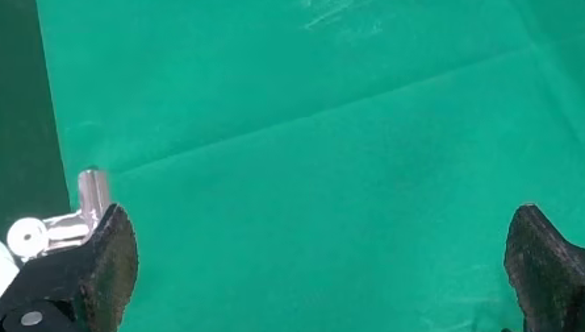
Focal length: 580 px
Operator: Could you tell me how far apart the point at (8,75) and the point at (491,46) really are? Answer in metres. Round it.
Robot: 1.25 metres
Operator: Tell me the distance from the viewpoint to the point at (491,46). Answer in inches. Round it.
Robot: 16 inches
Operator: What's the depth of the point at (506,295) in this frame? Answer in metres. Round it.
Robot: 0.34 metres
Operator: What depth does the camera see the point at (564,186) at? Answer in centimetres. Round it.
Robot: 37 centimetres
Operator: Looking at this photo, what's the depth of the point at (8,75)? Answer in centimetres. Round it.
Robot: 135 centimetres
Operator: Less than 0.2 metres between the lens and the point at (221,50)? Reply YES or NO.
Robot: NO
